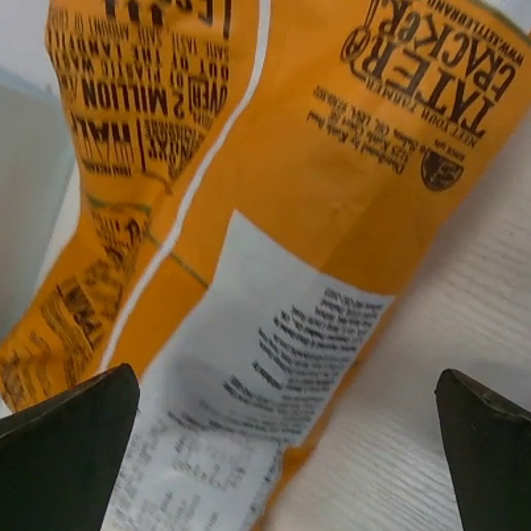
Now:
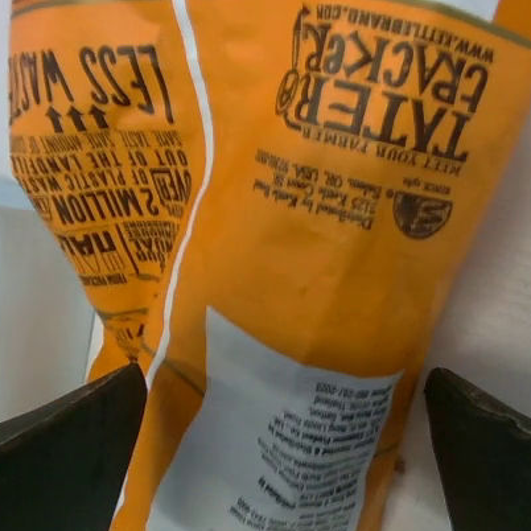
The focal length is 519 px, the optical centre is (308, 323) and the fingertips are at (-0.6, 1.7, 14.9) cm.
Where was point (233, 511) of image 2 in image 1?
[226, 386]
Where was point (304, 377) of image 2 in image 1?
[317, 282]
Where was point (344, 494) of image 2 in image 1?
[320, 388]
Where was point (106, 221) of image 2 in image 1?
[129, 113]
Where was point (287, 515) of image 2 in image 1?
[273, 394]
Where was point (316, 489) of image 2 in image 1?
[302, 375]
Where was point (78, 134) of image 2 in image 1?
[130, 23]
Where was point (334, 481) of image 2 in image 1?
[317, 374]
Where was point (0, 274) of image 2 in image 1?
out of view
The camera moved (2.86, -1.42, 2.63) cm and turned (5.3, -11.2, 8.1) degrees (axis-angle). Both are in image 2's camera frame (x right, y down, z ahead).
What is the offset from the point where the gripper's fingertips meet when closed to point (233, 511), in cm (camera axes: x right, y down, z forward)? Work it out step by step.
In image 1: (226, 386)
Lens distortion: small
Corrected for the turn = (226, 386) rotated by (-5.3, 11.2, -8.1) degrees = (341, 438)
Shift in x = 341 - 233 = 108 px
Pixels from centre = 341 - 308 = 33 px
Depth = (focal length * move right - pixels from centre * move ahead) / shift = (519 * 2.86 - 33 * 2.63) / 108 = (1484.34 - 86.79) / 108 = 1397.55 / 108 = 12.9 cm
Right of the camera = (x - centre x) * depth / focal length = (233 - 308) * 12.9 / 519 = -1.9 cm
Down from the camera = (y - centre y) * depth / focal length = (511 - 323) * 12.9 / 519 = 4.7 cm
Offset = (right, down, depth) - fingertips = (-1.9, 4.7, 12.9) - (-0.6, 1.7, 14.9) = (-1.3, 3.0, -2.0) cm
Is that point where the fingertips would close? maybe
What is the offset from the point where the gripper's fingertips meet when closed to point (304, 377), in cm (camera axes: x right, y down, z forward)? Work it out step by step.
In image 1: (317, 282)
Lens distortion: small
Corrected for the turn = (317, 282) rotated by (-5.3, 11.2, -8.1) degrees = (417, 322)
Shift in x = 417 - 304 = 113 px
Pixels from centre = 417 - 308 = 109 px
Depth = (focal length * move right - pixels from centre * move ahead) / shift = (519 * 2.86 - 109 * 2.63) / 113 = (1484.34 - 286.67) / 113 = 1197.67 / 113 = 10.6 cm
Right of the camera = (x - centre x) * depth / focal length = (304 - 308) * 10.6 / 519 = -0.1 cm
Down from the camera = (y - centre y) * depth / focal length = (377 - 323) * 10.6 / 519 = 1.1 cm
Offset = (right, down, depth) - fingertips = (-0.1, 1.1, 10.6) - (-0.6, 1.7, 14.9) = (0.5, -0.6, -4.3) cm
Is that point where the fingertips would close? no
